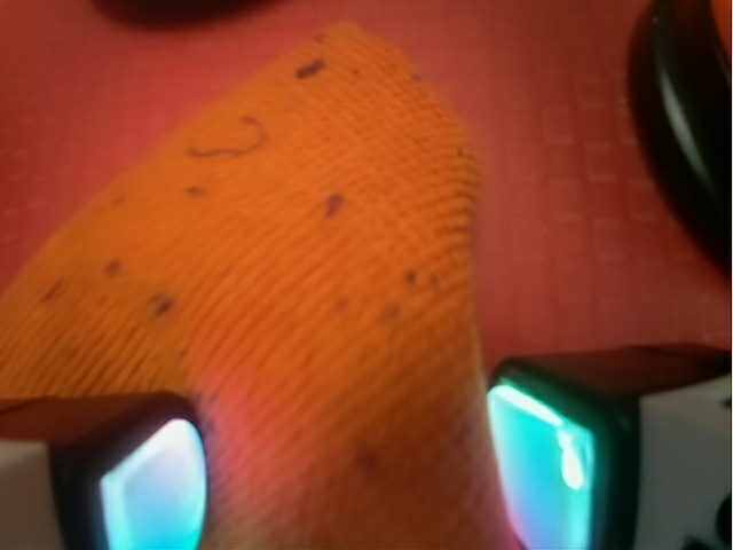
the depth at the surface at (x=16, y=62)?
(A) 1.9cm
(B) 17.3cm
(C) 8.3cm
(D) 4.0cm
(C) 8.3cm
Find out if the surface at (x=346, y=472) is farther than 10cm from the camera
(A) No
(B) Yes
(A) No
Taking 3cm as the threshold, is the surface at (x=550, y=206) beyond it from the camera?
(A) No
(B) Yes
(B) Yes
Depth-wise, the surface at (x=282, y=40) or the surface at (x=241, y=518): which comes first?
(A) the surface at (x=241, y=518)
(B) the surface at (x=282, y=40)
(A) the surface at (x=241, y=518)
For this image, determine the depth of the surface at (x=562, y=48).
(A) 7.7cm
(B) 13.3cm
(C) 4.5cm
(A) 7.7cm
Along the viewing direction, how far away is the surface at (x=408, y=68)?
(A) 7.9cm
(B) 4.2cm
(A) 7.9cm
